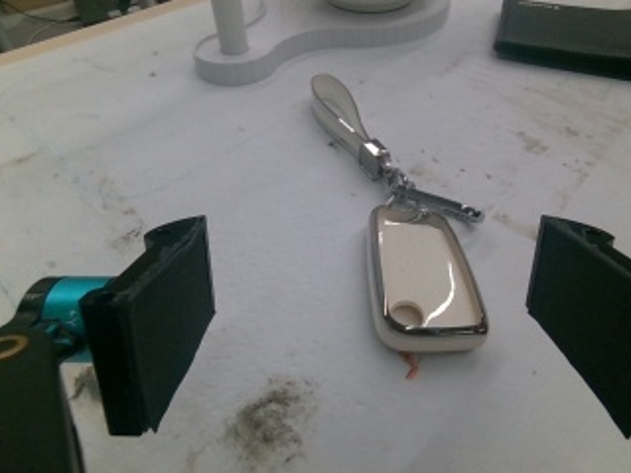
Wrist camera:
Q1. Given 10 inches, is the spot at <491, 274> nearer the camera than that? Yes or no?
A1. Yes

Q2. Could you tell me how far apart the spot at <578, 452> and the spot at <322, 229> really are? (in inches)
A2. roughly 5 inches

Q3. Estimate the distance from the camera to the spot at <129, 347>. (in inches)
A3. Somewhere near 3 inches.

